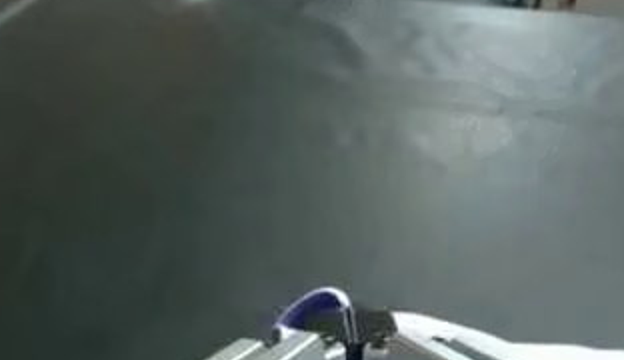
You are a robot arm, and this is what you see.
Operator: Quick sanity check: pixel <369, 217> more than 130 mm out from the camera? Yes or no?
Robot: Yes.
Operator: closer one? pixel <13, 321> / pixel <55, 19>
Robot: Pixel <13, 321>.
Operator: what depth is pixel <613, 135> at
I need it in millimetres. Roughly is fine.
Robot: 387 mm.
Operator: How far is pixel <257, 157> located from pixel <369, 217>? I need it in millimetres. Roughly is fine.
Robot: 74 mm.
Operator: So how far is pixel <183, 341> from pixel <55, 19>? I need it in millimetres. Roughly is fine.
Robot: 334 mm.
